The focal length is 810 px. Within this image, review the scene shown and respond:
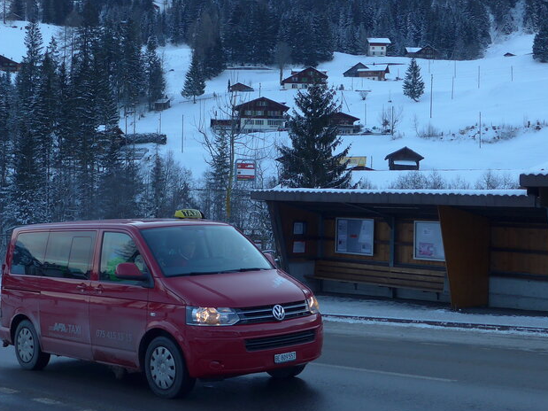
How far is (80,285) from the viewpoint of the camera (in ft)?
33.2

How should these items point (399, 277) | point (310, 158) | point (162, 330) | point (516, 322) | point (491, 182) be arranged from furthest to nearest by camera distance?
1. point (491, 182)
2. point (310, 158)
3. point (399, 277)
4. point (516, 322)
5. point (162, 330)

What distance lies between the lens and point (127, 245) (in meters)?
9.63

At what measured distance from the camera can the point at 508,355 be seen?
12.8 m

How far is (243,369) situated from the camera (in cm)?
879

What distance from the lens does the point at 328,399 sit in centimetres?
916

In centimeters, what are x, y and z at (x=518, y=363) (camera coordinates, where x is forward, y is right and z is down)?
(1188, 336, 219)

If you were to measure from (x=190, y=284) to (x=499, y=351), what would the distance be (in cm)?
635

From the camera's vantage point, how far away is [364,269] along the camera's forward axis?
22480 mm

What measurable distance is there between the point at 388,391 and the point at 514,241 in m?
11.1

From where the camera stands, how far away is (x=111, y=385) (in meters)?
10.2

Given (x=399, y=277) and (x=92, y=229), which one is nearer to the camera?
(x=92, y=229)

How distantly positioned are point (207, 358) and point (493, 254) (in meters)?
13.0

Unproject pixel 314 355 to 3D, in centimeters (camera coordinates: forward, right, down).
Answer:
(941, 44, 169)

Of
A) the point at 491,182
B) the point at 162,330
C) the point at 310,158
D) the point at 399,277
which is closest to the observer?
the point at 162,330

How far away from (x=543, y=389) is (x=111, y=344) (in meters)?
5.00

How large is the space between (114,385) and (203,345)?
7.03 feet

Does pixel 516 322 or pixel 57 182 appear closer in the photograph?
pixel 516 322

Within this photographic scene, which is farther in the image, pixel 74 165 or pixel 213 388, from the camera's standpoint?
pixel 74 165

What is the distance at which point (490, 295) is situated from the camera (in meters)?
20.2

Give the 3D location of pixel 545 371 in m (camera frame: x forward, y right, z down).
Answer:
(11.12, 3.49, 2.14)

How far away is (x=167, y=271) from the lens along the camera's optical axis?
9.19 m

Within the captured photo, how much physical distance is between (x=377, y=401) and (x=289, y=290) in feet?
4.95
